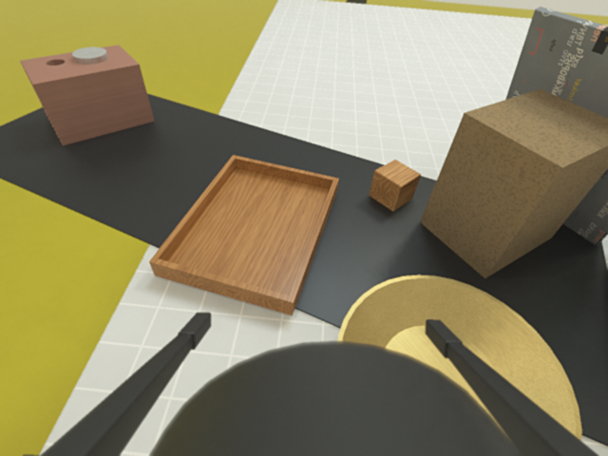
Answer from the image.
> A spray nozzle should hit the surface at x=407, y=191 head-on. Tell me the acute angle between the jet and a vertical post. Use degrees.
~90 deg
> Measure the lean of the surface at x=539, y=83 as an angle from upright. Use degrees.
~15 deg
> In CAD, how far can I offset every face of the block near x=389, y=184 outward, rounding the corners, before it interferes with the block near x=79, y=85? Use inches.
~11.6 in
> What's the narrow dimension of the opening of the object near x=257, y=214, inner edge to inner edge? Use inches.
~4.3 in
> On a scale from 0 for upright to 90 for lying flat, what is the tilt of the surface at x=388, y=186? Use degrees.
~0 deg
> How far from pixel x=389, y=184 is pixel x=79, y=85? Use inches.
~13.7 in
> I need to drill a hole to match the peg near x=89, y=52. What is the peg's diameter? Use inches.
~1.4 in
